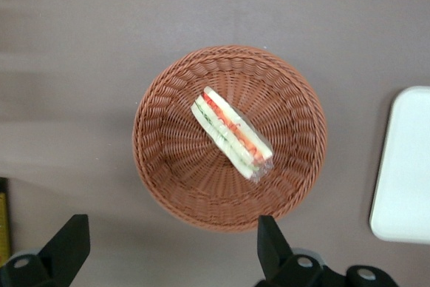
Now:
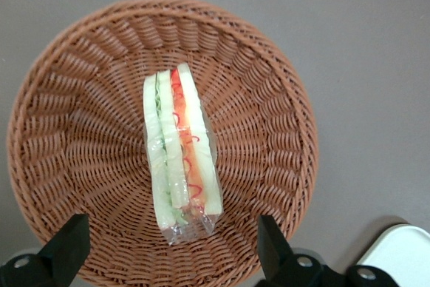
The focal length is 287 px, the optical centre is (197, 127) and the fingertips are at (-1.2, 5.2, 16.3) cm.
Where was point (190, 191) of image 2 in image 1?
[251, 153]
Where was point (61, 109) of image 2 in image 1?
[156, 126]
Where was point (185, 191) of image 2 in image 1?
[248, 154]
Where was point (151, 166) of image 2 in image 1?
[224, 152]
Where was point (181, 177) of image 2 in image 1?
[242, 148]
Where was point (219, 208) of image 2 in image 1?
[271, 152]
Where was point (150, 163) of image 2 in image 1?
[223, 151]
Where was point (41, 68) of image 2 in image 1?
[143, 108]
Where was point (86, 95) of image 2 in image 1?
[167, 115]
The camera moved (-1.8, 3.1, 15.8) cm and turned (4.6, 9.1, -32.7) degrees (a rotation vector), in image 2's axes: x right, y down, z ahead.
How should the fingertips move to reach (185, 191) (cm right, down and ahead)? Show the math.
In image 1: (248, 154)
Lens distortion: small
With the camera's turn undone = (248, 154) rotated by (-4.6, -9.1, 32.7) degrees = (176, 187)
Parallax in x = 176 - 185 = -9 px, too small to triangulate
Estimated depth ~ 20.0 cm
Right of the camera = (x - centre x) * depth / focal length = (185 - 197) * 20.0 / 287 = -0.8 cm
Down from the camera = (y - centre y) * depth / focal length = (191 - 127) * 20.0 / 287 = 4.5 cm
From the fingertips = (right, down, depth) - fingertips = (-0.8, 4.5, 20.0) - (-1.2, 5.2, 16.3) = (0.4, -0.7, 3.7) cm
Is that point where the fingertips would close? no
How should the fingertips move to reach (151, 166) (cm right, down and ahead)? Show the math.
In image 1: (224, 152)
Lens distortion: small
With the camera's turn undone = (224, 152) rotated by (-4.6, -9.1, 32.7) degrees = (156, 172)
Parallax in y = 172 - 166 = 6 px, too small to triangulate
Estimated depth ~ 21.5 cm
Right of the camera = (x - centre x) * depth / focal length = (151 - 197) * 21.5 / 287 = -3.4 cm
Down from the camera = (y - centre y) * depth / focal length = (166 - 127) * 21.5 / 287 = 2.9 cm
From the fingertips = (right, down, depth) - fingertips = (-3.4, 2.9, 21.5) - (-1.2, 5.2, 16.3) = (-2.2, -2.3, 5.2) cm
Is that point where the fingertips would close? no
